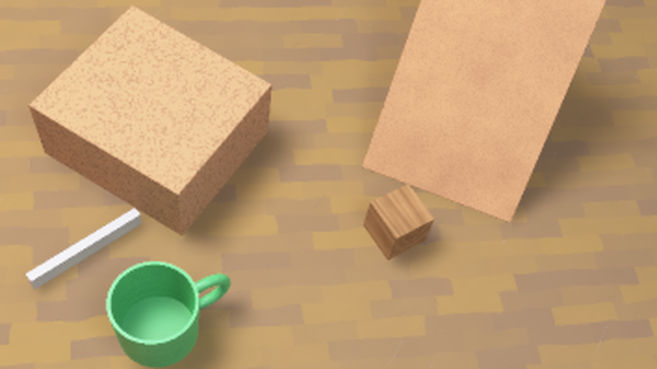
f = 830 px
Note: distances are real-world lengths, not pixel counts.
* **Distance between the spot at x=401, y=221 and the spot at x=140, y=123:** 26 centimeters
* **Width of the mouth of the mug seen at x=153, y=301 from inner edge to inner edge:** 7 centimeters
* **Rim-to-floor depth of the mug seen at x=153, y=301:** 6 centimeters
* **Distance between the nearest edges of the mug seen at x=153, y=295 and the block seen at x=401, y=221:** 16 centimeters
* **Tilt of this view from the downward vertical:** 33 deg
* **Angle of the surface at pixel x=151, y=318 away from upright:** 90 deg
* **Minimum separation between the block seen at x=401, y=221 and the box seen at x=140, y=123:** 14 centimeters
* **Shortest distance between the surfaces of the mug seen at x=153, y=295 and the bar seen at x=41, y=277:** 6 centimeters
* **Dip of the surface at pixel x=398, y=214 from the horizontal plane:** 0 deg
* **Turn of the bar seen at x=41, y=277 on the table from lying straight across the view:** 40 deg
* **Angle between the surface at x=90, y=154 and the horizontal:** 90 deg
